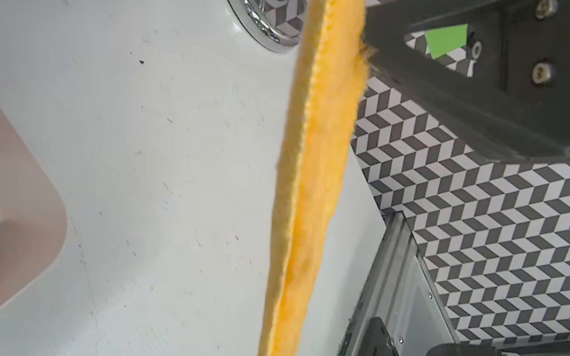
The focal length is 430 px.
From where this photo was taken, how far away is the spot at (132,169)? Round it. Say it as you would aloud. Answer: thirty-one centimetres
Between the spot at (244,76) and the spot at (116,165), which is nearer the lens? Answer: the spot at (116,165)
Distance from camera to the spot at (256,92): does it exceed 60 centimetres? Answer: no
